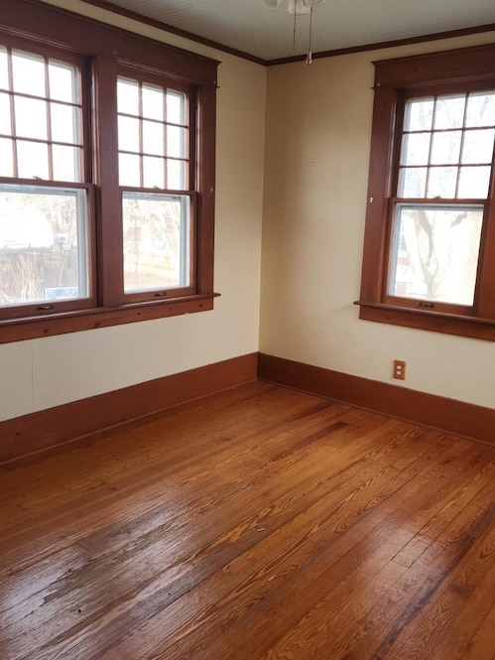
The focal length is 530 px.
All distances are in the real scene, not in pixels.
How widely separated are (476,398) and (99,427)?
2512 mm

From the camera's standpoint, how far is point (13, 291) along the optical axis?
302 centimetres

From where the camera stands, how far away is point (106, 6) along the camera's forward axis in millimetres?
3073

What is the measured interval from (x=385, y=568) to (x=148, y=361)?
213cm

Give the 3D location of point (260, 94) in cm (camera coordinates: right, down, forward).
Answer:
(11, -190, 420)

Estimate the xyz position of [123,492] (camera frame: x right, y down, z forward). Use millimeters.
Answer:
(-642, 844, 2809)

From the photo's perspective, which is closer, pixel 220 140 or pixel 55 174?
pixel 55 174

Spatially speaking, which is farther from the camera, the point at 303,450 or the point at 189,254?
the point at 189,254

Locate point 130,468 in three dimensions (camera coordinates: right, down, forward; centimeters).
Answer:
(-66, 79, 307)

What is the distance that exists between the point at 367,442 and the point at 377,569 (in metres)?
1.28

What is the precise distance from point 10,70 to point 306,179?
2.17m

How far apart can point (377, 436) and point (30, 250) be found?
248 cm

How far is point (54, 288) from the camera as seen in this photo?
3.22 m

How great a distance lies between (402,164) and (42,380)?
2772mm

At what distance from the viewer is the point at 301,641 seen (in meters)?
1.87

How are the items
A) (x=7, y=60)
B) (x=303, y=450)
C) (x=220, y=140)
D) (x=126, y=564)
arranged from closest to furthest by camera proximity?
(x=126, y=564) < (x=7, y=60) < (x=303, y=450) < (x=220, y=140)

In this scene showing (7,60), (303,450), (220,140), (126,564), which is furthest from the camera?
(220,140)

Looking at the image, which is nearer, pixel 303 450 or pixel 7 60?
pixel 7 60

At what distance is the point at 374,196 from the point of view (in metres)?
3.74

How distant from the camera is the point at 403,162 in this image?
3.65m

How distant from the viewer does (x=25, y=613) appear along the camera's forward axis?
1.99 metres

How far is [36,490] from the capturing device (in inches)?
110

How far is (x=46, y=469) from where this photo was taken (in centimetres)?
302
